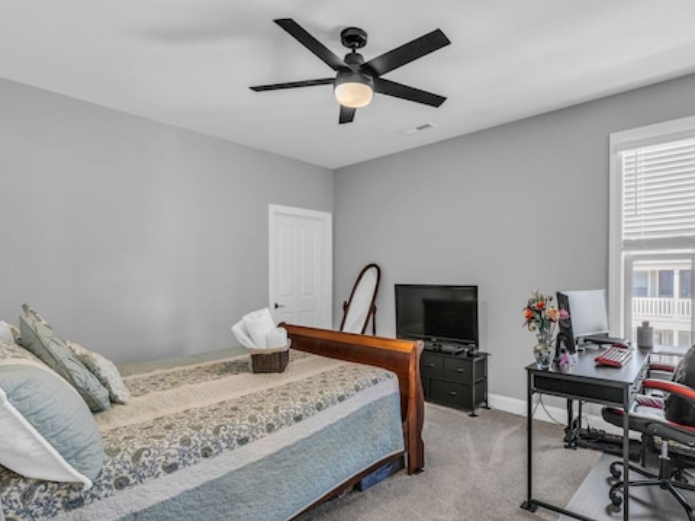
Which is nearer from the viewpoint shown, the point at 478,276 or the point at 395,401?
the point at 395,401

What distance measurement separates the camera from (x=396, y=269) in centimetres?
474

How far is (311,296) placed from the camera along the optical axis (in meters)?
5.20

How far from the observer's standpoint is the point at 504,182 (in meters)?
3.84

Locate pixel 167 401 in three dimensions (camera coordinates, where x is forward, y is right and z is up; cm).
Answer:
(206, -90, -71)

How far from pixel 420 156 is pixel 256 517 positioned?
3.80 metres

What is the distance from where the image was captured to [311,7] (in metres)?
2.21

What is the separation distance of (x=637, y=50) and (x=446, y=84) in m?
1.21

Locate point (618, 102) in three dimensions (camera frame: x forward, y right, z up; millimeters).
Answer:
(3180, 2163, 1253)

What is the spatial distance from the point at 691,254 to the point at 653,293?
0.37m

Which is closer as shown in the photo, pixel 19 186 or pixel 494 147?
pixel 19 186

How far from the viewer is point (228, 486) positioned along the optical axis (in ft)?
5.47

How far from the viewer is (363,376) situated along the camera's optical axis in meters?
2.49

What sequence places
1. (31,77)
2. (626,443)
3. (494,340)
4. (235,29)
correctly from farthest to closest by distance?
(494,340) → (31,77) → (235,29) → (626,443)

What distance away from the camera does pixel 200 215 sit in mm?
4153

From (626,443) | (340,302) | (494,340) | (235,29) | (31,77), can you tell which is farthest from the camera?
(340,302)

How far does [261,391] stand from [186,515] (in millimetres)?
747

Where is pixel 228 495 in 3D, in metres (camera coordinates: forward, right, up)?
(1.67, -0.49, -0.98)

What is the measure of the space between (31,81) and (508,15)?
332 centimetres

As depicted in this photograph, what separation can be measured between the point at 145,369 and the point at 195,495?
138 cm

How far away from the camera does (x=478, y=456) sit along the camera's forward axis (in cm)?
283

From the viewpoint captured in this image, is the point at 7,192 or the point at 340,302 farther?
the point at 340,302

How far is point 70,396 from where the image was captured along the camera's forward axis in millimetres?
1456
